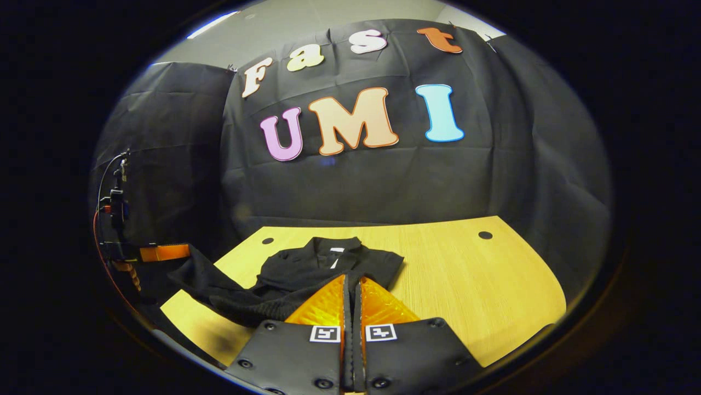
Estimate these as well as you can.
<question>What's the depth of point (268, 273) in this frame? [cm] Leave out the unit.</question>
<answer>46.6</answer>
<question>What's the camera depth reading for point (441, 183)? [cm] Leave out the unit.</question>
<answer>68.5</answer>
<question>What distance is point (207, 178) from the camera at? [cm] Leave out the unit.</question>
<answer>91.6</answer>
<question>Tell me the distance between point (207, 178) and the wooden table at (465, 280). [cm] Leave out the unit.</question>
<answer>142.8</answer>
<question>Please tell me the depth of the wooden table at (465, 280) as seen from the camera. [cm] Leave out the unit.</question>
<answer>34.5</answer>
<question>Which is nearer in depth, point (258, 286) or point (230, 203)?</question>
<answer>point (258, 286)</answer>
